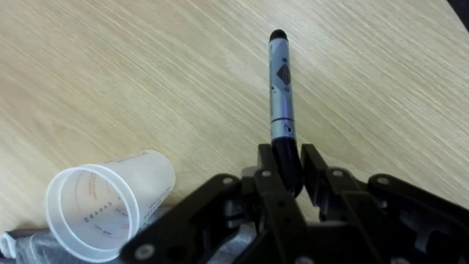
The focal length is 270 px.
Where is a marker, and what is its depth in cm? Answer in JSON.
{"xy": [282, 131], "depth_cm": 16.9}
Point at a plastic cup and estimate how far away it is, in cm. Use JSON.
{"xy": [104, 196], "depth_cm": 31.6}
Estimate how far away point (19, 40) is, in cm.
35.4
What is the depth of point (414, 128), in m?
0.27
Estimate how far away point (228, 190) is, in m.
0.11
